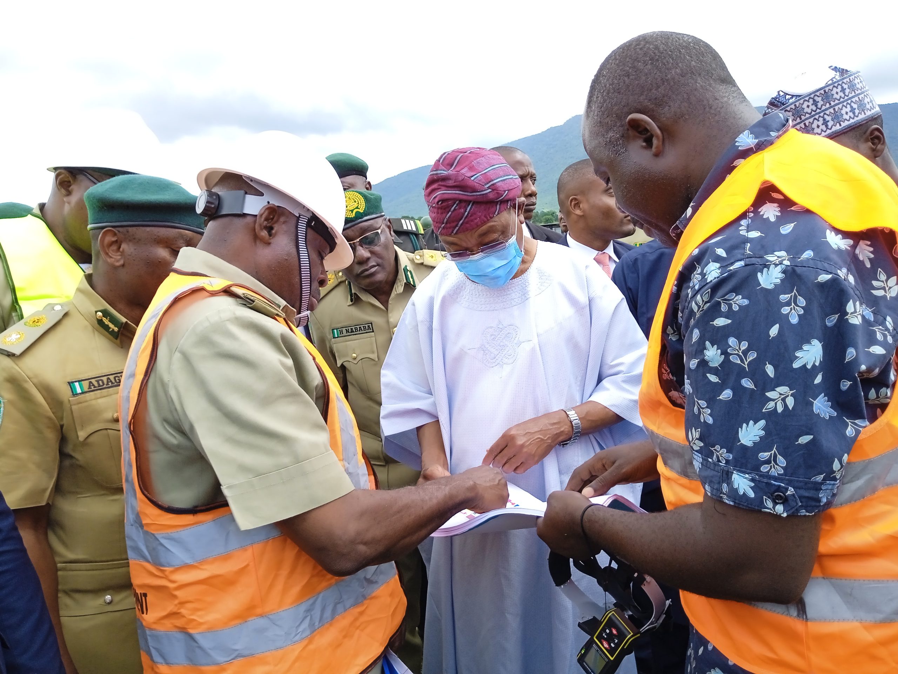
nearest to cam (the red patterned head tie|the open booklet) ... open booklet
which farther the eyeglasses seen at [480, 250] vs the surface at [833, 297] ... eyeglasses seen at [480, 250]
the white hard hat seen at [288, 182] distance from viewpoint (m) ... 1.35
